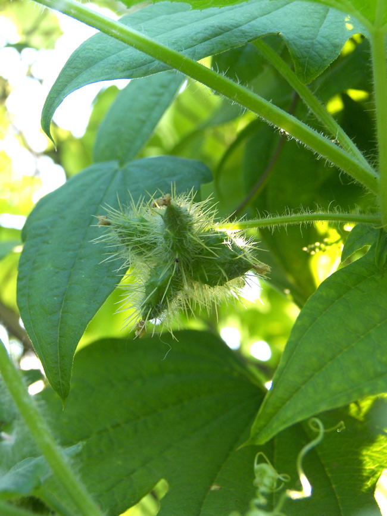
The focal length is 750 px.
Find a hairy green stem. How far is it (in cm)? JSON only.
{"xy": [303, 219], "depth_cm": 13.0}
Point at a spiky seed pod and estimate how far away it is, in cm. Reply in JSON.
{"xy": [177, 256], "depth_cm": 12.6}
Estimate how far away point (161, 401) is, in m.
0.165
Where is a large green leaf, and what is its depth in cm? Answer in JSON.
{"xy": [78, 260], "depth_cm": 14.4}
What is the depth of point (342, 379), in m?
0.111
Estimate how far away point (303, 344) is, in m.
0.115
